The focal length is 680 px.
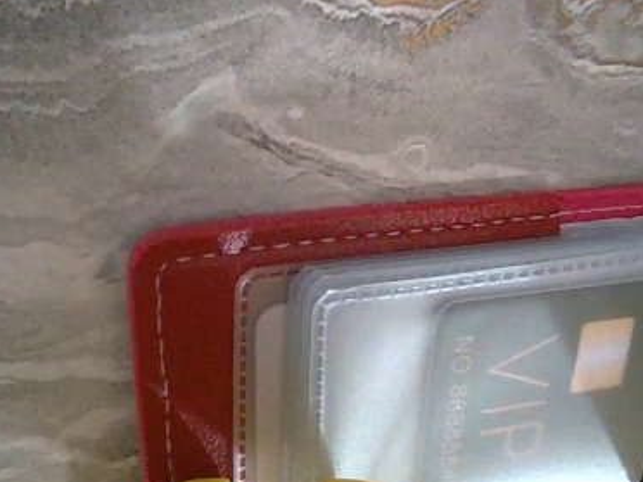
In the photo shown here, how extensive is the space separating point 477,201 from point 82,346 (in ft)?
0.18

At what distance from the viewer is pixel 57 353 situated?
0.08 meters

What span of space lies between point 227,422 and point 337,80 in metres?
0.04

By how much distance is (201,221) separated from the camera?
80 mm

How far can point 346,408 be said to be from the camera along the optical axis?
89 mm

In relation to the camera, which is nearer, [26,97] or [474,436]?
[26,97]

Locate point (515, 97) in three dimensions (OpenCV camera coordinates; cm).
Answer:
(2.4, -1.8, 8.8)

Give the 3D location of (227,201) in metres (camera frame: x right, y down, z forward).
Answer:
(-0.011, -0.005, 0.080)

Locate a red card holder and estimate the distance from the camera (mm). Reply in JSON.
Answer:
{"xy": [182, 363], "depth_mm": 83}

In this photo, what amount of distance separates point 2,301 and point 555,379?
7.5 centimetres

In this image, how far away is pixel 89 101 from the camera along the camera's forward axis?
7.0cm

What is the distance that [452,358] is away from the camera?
9.2cm

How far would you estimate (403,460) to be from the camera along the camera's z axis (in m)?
0.10

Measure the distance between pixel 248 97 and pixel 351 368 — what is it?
3.7cm

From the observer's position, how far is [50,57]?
0.219 feet

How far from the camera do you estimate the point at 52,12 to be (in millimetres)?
65
